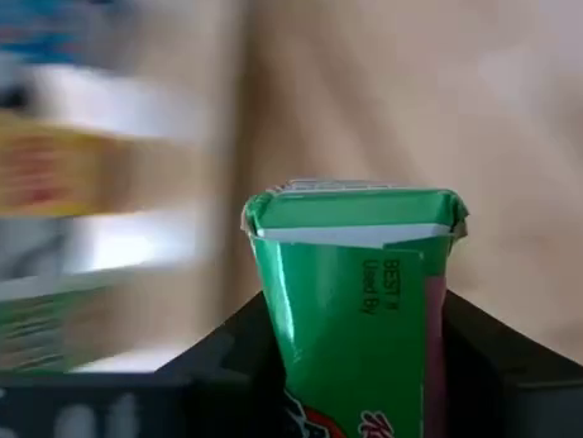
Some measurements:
depth to the spot at pixel (149, 247): 380 millimeters
distance from camera to the spot at pixel (349, 125): 304 millimeters
the spot at pixel (349, 125) / the spot at pixel (554, 56) distance: 136 millimeters
